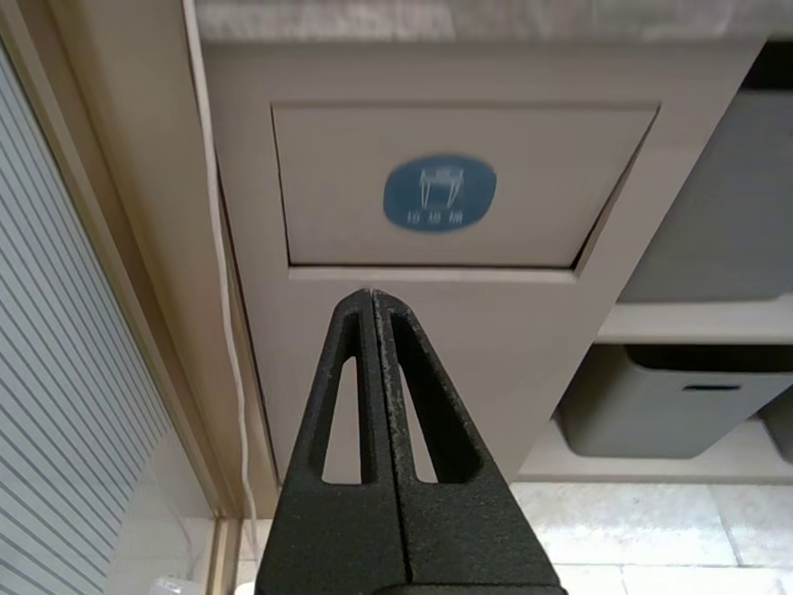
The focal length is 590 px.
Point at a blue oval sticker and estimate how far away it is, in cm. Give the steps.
Position in the image: (442, 186)
Edges: (384, 193), (494, 193)
Size in pixels = 494 - 384 = 110 px
Actual size ≈ 10.0 cm
Distance from the camera = focal length · actual size / size in pixels = 590 · 10.0 / 110 = 53.6 cm
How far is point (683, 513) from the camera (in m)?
1.012
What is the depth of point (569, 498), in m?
1.035
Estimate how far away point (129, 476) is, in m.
0.535
